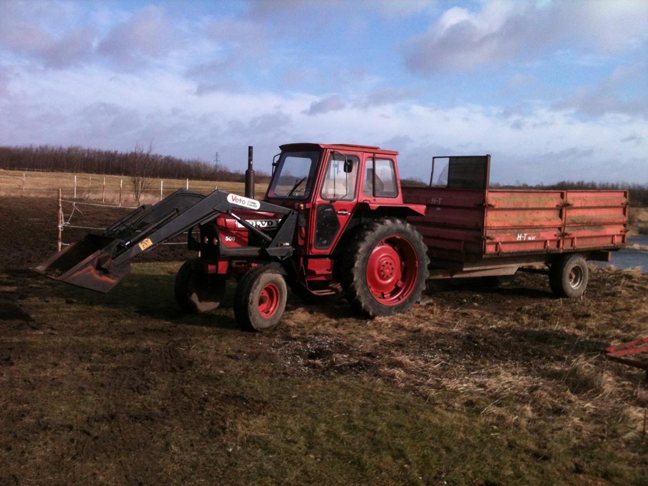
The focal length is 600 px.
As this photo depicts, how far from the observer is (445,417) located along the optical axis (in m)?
4.88

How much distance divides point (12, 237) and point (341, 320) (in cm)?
1059

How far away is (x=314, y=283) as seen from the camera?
8414mm

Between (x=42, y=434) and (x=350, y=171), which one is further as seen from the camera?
(x=350, y=171)

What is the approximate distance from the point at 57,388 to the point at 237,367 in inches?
64.0

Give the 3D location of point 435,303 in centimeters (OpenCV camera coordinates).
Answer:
(175, 94, 941)

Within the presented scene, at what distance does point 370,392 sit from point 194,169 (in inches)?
2289

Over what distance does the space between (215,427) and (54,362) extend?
2.20 meters

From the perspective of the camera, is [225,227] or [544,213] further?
[544,213]

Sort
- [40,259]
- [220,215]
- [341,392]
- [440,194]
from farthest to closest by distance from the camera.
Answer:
[40,259]
[440,194]
[220,215]
[341,392]

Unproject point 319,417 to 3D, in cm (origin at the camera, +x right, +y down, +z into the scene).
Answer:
(-4, 140, 480)

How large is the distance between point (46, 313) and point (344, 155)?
170 inches

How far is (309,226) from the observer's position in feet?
25.1

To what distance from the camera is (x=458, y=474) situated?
3994mm

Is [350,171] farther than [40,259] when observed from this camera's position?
No

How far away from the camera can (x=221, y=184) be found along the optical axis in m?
51.3

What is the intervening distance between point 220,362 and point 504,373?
2822 mm

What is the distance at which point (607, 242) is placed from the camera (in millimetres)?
10664

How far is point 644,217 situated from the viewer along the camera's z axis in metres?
33.7

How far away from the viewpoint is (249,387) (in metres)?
5.38

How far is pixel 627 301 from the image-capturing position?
9797 mm

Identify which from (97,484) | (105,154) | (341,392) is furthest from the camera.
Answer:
(105,154)

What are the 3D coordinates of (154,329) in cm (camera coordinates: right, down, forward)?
(-202, 102, 712)
